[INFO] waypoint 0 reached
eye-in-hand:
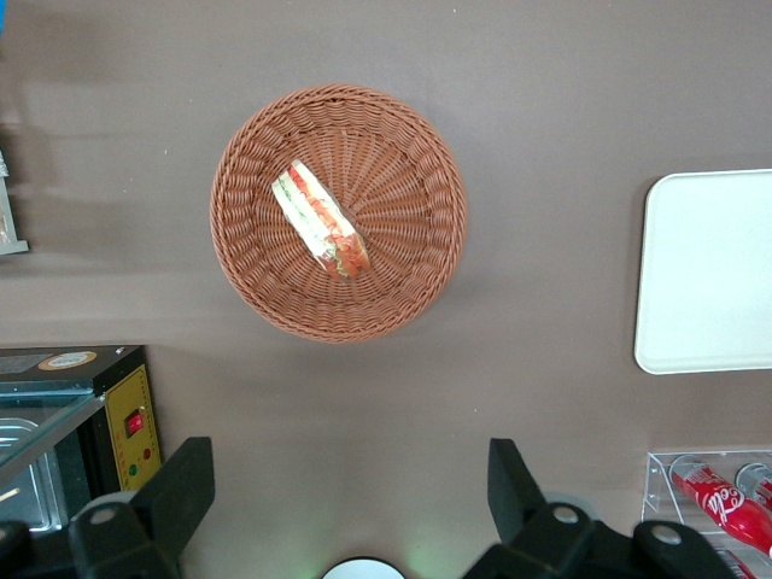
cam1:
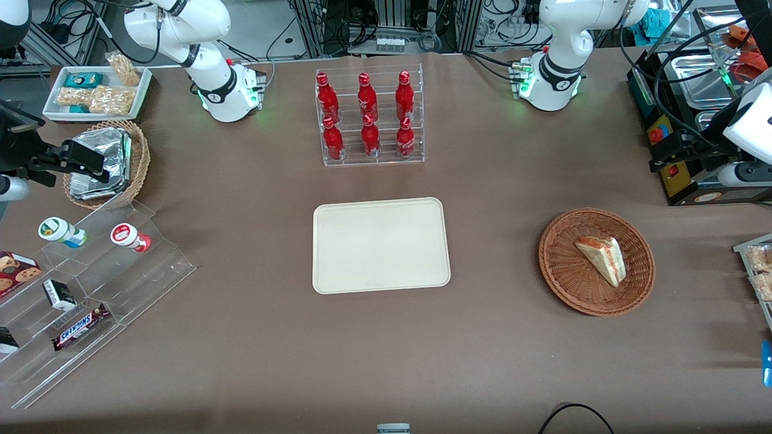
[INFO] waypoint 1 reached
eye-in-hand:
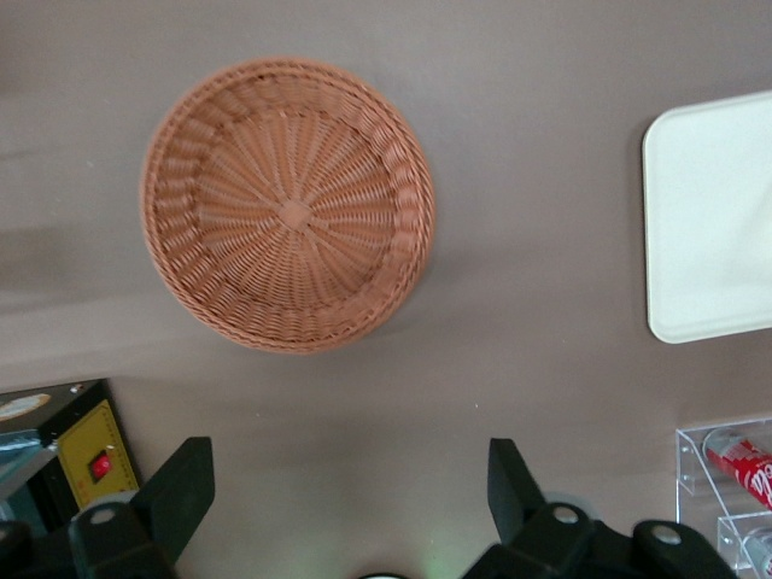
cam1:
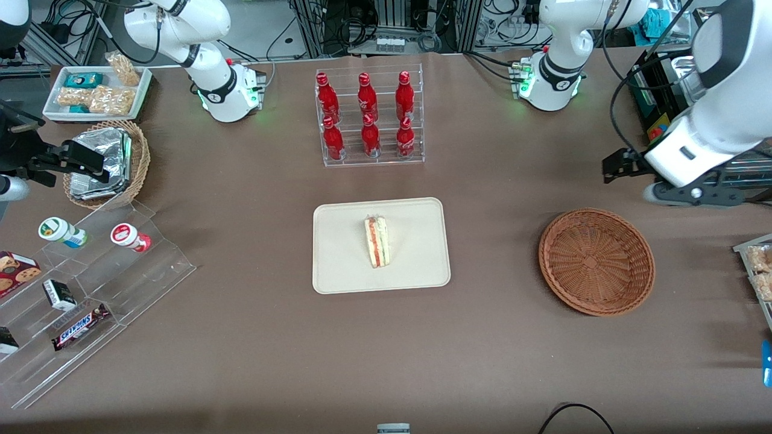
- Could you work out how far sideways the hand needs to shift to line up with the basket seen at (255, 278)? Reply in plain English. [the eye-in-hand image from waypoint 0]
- Looks like 149mm left.
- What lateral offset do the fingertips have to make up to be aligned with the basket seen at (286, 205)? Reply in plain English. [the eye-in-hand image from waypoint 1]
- Roughly 98mm left for the basket seen at (286, 205).
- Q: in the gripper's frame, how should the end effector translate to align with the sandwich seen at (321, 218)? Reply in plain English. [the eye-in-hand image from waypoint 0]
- Needs 56mm left and 77mm up to point at the sandwich seen at (321, 218).
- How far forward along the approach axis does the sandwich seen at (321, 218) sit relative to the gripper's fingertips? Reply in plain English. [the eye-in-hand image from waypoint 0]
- 336mm or so.
